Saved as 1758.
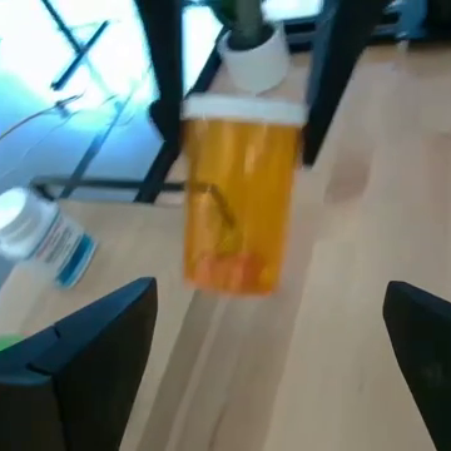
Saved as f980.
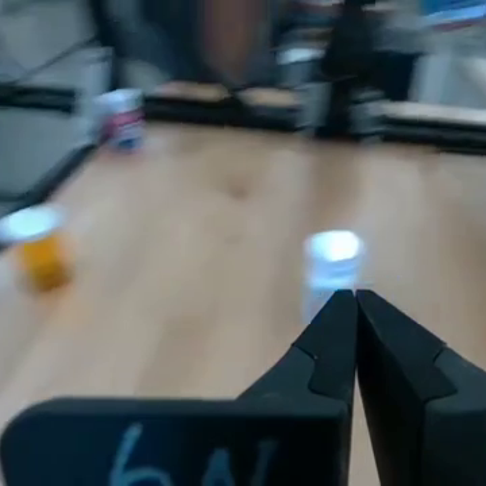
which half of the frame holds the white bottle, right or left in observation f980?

Right.

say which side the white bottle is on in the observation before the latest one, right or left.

Left.

